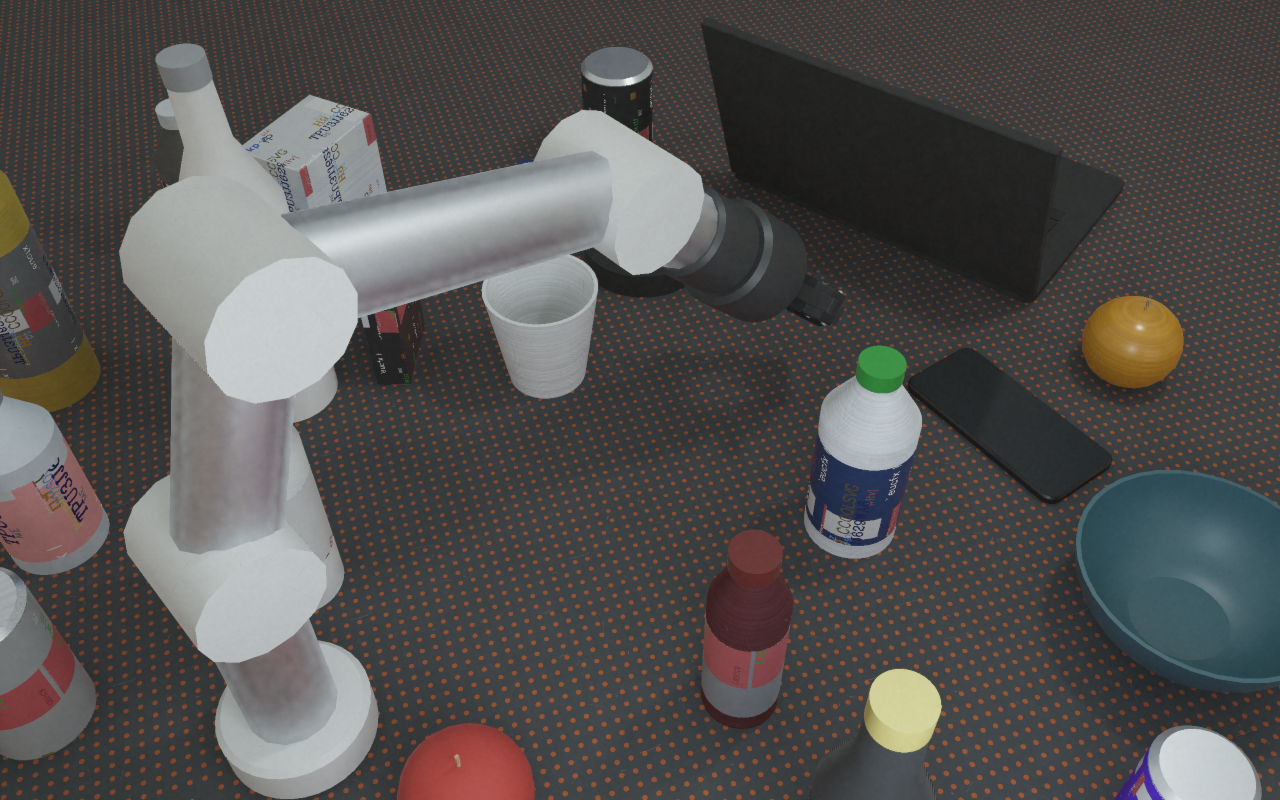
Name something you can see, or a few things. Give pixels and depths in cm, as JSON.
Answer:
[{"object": "bowl", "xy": [1186, 577], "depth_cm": 79.4}, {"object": "phone", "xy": [1010, 425], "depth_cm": 88.8}]

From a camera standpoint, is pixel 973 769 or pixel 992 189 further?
pixel 992 189

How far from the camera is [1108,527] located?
0.791 meters

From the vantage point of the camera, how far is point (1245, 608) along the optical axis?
77.3 centimetres

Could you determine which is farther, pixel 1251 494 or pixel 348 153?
pixel 348 153

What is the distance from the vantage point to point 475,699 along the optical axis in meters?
0.738

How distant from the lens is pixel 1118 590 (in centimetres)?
78.6

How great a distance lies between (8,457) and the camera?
732 mm

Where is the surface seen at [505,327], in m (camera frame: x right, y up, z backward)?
(-0.101, 0.055, -0.860)

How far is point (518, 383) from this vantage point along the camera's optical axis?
920mm

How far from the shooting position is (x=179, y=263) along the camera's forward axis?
0.469 meters

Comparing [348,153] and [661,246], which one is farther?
[348,153]

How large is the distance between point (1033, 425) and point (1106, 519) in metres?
0.118

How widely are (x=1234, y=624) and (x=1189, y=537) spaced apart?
0.065 metres

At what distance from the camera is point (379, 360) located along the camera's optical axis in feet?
2.997

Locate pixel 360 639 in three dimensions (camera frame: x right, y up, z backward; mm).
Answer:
(-189, -162, -770)

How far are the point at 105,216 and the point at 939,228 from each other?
0.779 meters

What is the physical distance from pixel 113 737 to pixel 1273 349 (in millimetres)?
932
